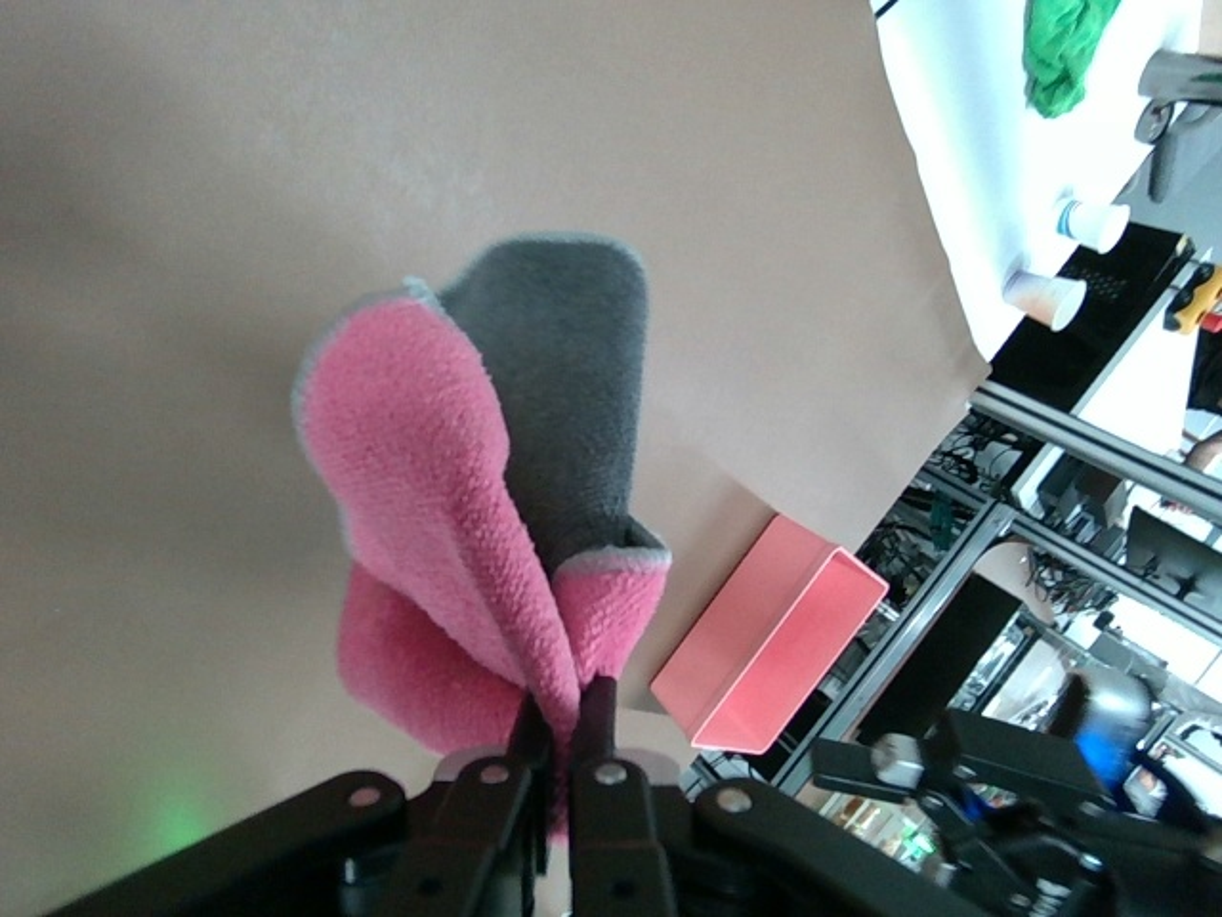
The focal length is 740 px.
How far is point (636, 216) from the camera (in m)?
0.608
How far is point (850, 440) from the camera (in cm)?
102.7
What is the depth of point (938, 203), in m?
0.879
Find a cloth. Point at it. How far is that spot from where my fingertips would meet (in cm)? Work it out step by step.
Where the fingertips would meet: pixel (570, 746), depth ≈ 16.4 cm
Cloth: pixel (455, 612), depth ≈ 14.4 cm
Forward = object depth - fingertip depth = 14.4 - 16.4 = -2.0 cm
Right of the fingertips ≈ -2.1 cm
Down from the fingertips ≈ -3.4 cm
Distance = √(forward² + right² + down²) = √((-2.0)² + (-2.1)² + (-3.4)²) = 4.5 cm
